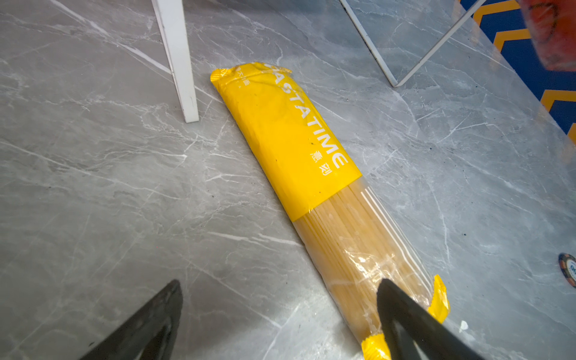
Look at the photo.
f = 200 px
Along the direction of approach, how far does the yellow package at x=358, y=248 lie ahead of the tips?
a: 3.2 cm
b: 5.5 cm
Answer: b: 5.5 cm
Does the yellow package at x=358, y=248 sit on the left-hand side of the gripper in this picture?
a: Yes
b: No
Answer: b: No
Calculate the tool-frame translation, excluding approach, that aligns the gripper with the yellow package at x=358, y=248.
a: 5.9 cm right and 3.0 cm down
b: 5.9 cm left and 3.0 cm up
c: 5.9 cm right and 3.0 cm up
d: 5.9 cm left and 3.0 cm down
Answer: a: 5.9 cm right and 3.0 cm down
